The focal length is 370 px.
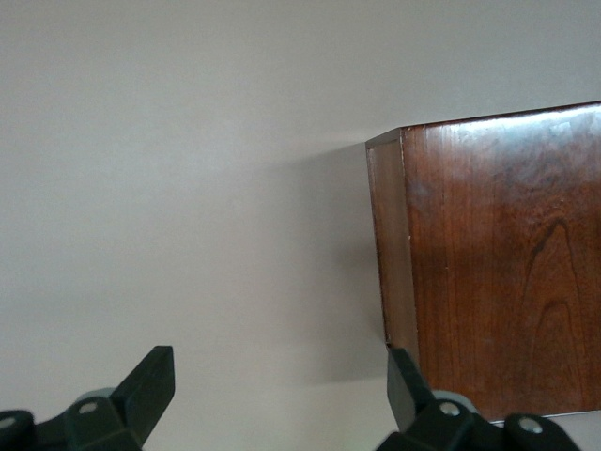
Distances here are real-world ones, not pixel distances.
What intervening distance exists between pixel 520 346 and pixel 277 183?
0.40 m

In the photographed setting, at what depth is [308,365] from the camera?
25.26 inches

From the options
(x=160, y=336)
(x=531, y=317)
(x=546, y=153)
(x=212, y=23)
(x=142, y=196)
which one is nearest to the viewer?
(x=546, y=153)

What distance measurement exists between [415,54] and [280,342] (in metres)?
0.52

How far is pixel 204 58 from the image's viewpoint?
1.836ft

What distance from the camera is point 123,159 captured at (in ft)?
1.92

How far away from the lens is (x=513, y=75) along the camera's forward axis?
0.56 meters

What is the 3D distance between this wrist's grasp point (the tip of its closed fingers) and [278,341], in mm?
490

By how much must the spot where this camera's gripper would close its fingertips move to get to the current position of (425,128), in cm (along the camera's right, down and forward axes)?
(13.3, -16.4, 20.0)

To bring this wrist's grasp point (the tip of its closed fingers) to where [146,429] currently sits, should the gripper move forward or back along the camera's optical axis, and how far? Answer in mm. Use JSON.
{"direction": "back", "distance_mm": 41}

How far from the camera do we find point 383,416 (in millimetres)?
656

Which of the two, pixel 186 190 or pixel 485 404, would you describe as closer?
pixel 485 404

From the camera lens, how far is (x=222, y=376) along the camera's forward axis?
0.65 metres

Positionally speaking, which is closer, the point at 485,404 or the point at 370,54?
the point at 485,404

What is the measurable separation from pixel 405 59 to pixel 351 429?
25.19 inches

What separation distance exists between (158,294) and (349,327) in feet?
1.10

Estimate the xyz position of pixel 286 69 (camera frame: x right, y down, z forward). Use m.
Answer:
(-0.026, -0.247, 0.561)

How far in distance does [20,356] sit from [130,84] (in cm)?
51.6

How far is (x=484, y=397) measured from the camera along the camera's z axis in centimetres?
41.3

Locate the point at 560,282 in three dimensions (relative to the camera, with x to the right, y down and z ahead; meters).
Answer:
(0.277, 0.057, 0.390)

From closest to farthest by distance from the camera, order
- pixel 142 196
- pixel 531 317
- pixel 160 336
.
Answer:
pixel 531 317 < pixel 142 196 < pixel 160 336

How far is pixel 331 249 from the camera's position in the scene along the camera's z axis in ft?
1.99

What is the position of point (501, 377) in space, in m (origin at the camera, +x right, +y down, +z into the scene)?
(0.225, 0.167, 0.408)

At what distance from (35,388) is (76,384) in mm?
75

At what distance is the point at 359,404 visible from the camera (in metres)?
0.65

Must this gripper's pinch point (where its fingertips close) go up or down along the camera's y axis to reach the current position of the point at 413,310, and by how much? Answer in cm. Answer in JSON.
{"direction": "down", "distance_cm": 2.8}

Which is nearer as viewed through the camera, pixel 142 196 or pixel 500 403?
pixel 500 403
